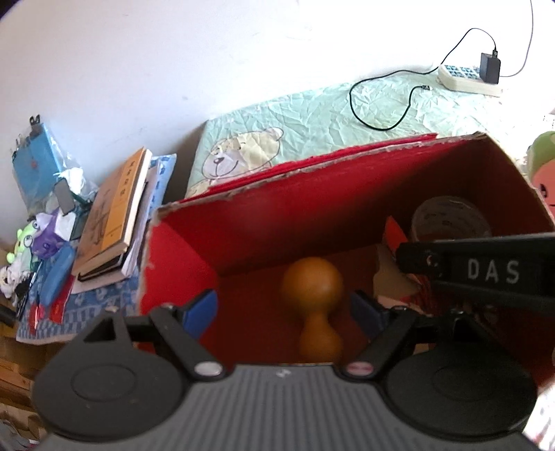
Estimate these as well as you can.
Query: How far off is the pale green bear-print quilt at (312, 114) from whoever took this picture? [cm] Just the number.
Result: 45.6
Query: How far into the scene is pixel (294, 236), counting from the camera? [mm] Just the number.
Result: 244
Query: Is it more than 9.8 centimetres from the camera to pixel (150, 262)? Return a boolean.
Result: true
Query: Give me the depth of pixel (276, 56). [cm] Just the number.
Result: 45.8
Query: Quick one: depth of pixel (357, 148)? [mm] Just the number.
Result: 177
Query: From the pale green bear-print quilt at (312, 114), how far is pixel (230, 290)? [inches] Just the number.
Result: 14.0
